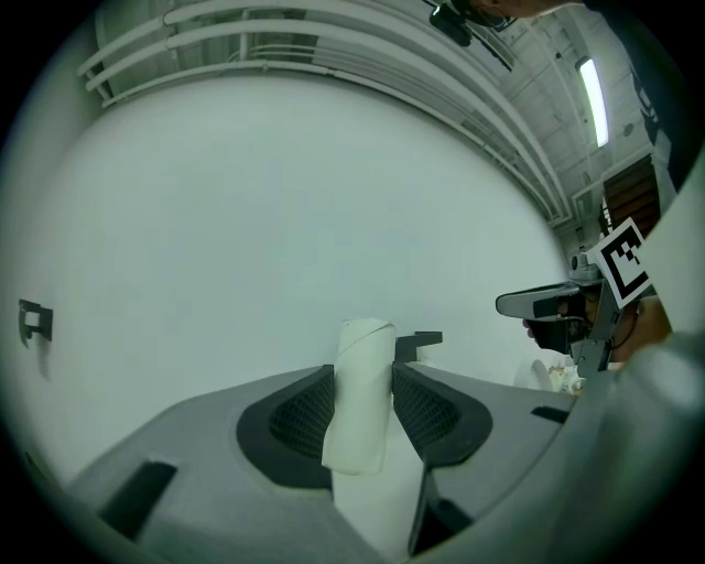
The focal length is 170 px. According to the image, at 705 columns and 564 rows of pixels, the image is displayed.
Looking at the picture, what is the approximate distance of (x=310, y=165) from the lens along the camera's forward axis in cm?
41.5

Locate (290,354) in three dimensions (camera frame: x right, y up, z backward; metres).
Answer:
(-0.126, -0.136, -0.286)

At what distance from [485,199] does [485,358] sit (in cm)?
89.8

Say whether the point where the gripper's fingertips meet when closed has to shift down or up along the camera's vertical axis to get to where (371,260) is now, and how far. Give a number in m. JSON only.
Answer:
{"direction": "up", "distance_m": 0.106}

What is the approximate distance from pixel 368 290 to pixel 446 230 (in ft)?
1.317

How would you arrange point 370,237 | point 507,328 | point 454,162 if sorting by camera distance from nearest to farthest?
1. point 370,237
2. point 507,328
3. point 454,162

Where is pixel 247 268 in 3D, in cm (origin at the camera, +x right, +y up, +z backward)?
(-22.1, 2.8, -29.8)

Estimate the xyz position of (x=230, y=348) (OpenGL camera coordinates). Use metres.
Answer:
(-0.233, -0.123, -0.251)

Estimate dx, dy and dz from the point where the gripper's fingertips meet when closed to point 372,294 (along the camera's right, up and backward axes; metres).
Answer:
(0.028, 0.025, -0.267)

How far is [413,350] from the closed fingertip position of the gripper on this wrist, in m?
0.300

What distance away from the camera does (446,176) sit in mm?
682

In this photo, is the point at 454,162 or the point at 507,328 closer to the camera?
the point at 507,328

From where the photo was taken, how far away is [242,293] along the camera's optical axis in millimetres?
284

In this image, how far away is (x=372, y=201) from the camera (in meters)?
0.454

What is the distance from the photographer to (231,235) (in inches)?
11.85

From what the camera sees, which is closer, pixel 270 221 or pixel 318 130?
pixel 270 221

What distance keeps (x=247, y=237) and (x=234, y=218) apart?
0.062 metres

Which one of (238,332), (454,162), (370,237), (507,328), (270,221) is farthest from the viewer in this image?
(454,162)

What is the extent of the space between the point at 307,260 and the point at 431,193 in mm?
554

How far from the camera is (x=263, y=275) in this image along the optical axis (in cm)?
30.6

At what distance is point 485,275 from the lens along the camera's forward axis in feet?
1.877

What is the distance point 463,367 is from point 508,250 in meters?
0.758

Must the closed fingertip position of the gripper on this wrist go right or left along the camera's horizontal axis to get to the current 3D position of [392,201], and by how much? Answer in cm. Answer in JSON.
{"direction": "right", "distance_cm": 10.3}

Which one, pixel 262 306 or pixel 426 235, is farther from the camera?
pixel 426 235

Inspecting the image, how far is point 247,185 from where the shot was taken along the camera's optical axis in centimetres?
33.8

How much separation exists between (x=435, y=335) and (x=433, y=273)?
22.6cm

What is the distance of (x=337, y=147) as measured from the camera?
476mm
